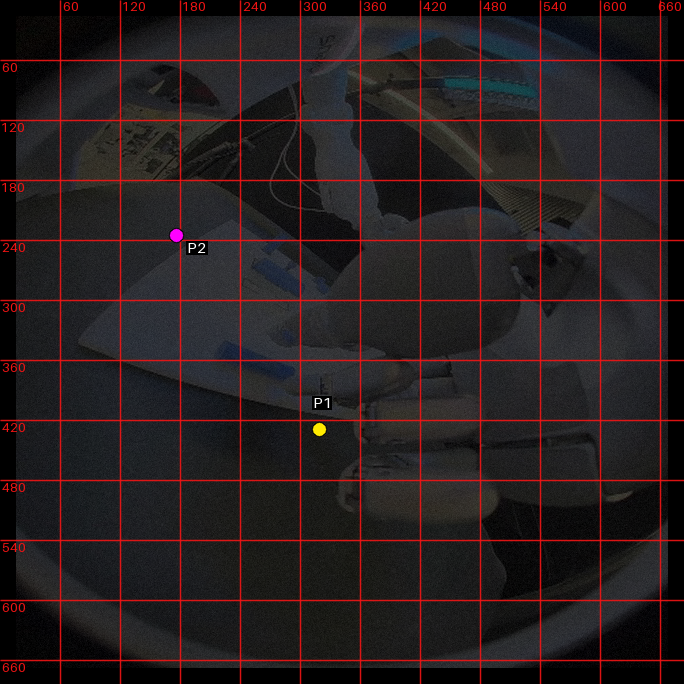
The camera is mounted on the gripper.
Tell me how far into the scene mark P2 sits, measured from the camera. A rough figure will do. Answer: 163 millimetres
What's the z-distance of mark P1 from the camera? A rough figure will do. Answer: 147 millimetres
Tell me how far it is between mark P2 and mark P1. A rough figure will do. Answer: 251 millimetres
